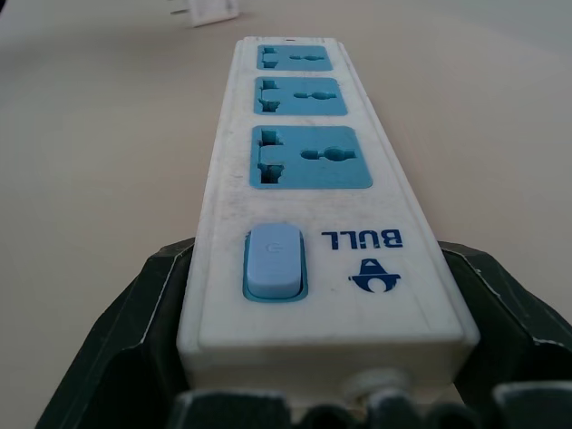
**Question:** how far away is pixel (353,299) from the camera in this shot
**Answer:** 0.067 meters

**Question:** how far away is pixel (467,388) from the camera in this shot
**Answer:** 0.066 meters

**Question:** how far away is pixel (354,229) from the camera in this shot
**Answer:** 0.078 meters

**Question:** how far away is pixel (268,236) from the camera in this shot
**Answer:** 0.072 meters

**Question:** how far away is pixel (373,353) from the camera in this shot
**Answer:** 0.063 meters

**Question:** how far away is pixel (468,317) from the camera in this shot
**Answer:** 0.064 meters

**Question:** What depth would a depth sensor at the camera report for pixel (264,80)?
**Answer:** 0.139 meters

